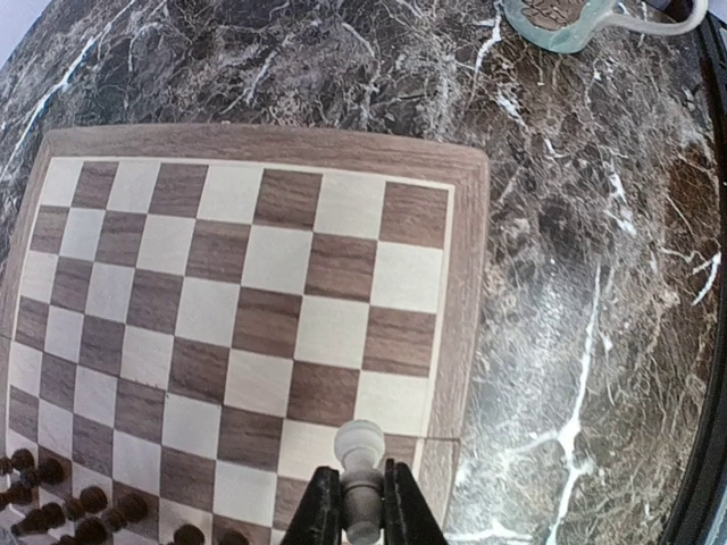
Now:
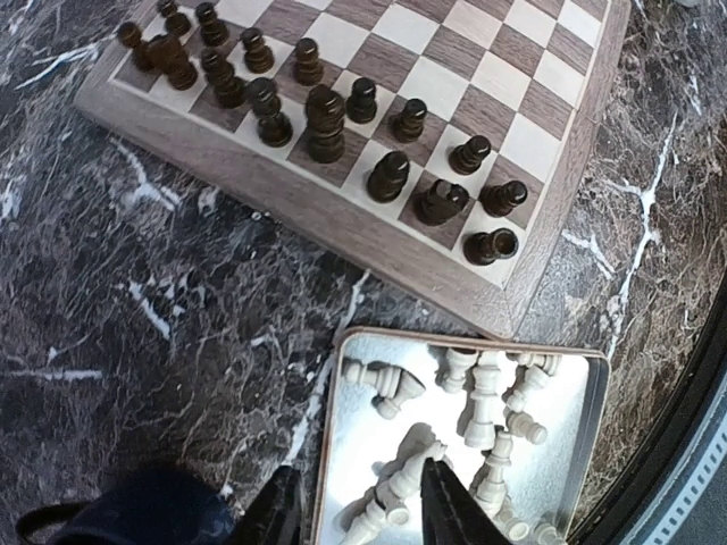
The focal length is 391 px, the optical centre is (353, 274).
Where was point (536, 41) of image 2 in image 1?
[345, 364]
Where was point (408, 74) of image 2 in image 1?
[214, 487]
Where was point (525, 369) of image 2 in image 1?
out of view
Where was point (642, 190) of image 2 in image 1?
[559, 428]
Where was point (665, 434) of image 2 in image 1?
out of view
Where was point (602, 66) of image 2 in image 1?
[456, 336]
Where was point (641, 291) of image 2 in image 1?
[574, 532]
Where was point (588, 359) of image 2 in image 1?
out of view
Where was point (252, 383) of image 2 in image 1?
out of view
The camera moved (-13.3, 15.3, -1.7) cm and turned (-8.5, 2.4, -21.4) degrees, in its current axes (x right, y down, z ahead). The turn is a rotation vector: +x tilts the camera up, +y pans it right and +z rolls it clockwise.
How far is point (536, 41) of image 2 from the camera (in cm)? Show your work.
Same point in image 1: (345, 364)
Lens distortion: too large to triangulate
Estimated depth ~ 19.2 cm
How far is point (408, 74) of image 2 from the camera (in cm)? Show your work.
Same point in image 1: (214, 487)
Lens distortion: too large to triangulate
Estimated depth ~ 18.7 cm
